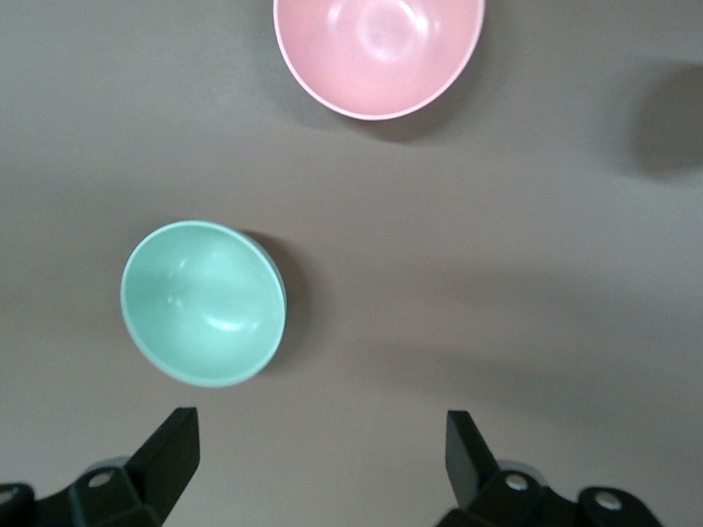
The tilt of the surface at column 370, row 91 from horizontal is 37°.
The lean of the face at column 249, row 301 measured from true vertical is 83°.
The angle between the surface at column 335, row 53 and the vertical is 62°.
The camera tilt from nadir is 15°.
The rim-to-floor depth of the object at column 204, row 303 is 5 centimeters.
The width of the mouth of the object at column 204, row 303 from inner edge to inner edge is 13 centimeters.
